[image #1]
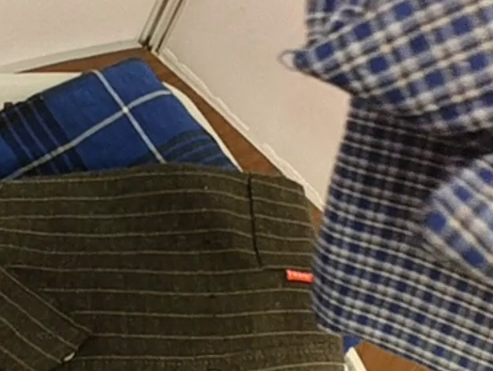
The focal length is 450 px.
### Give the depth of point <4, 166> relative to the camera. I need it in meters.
I'd say 0.263 m.

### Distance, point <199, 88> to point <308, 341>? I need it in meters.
Somewhere around 0.448 m.

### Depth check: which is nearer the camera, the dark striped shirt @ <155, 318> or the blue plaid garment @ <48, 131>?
The dark striped shirt is closest.

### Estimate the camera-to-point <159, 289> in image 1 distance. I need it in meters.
Approximately 0.225 m.

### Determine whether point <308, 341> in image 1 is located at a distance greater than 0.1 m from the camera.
yes

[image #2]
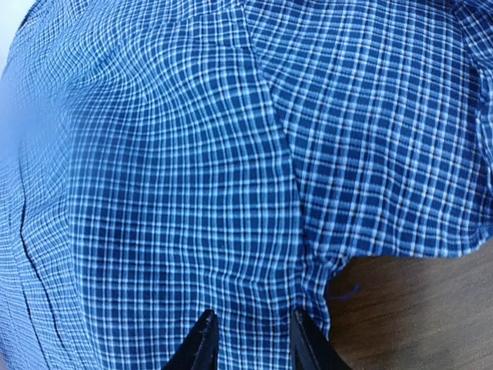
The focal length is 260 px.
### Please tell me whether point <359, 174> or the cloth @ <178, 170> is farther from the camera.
Looks like the cloth @ <178, 170>.

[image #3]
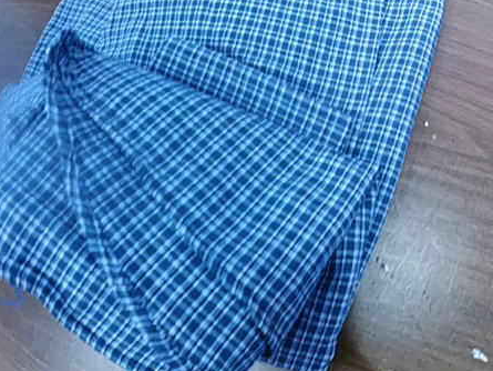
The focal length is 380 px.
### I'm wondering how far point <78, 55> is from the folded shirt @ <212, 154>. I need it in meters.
approx 0.074 m

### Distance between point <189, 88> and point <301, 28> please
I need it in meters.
My estimate is 0.073 m.

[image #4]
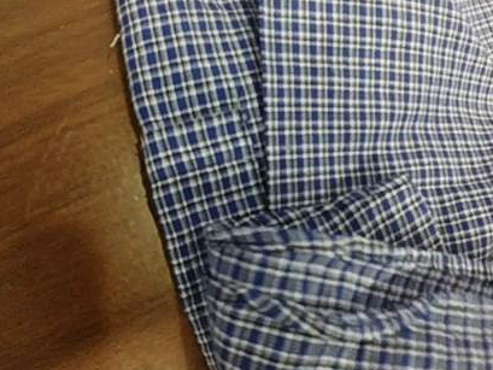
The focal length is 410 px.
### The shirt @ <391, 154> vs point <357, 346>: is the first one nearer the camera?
no

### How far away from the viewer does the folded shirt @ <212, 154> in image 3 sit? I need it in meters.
Around 0.145 m.

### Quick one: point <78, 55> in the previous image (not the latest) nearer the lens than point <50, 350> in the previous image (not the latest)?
yes

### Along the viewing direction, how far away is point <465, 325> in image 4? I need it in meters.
0.130 m from the camera.

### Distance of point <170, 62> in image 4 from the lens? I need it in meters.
I'd estimate 0.139 m.

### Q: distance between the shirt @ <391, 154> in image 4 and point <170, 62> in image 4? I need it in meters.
I get 0.095 m.

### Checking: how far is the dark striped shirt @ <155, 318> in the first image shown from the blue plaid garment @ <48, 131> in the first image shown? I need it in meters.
Just about 0.151 m.

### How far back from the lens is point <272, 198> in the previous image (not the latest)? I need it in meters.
That's 0.143 m.

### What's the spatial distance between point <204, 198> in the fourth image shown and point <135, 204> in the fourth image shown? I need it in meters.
Looks like 0.027 m.

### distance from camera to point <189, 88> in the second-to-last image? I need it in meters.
The depth is 0.159 m.

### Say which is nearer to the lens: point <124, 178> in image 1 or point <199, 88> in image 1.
Point <124, 178> in image 1, by the look of it.

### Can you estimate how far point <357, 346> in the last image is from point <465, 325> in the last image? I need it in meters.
Around 0.045 m, point to point.

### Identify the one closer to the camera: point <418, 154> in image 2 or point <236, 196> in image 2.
Should be point <418, 154> in image 2.

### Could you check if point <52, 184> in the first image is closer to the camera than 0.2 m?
no

